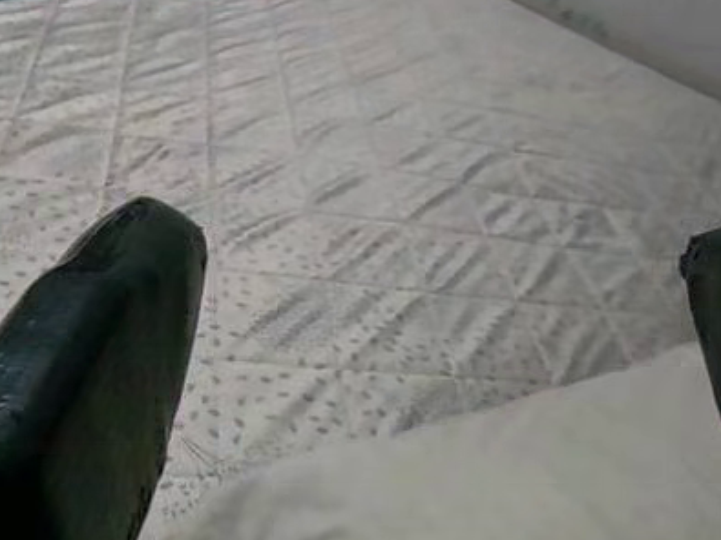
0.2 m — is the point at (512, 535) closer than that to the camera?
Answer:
No
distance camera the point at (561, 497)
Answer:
0.380 m
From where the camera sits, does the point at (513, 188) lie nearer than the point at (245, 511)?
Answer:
No
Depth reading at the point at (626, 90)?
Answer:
1.153 m
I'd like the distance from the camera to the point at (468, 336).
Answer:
0.647 m
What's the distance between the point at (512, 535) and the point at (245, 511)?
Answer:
0.145 m
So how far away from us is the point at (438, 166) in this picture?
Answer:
0.839 m
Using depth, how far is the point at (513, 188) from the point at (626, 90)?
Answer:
0.438 m
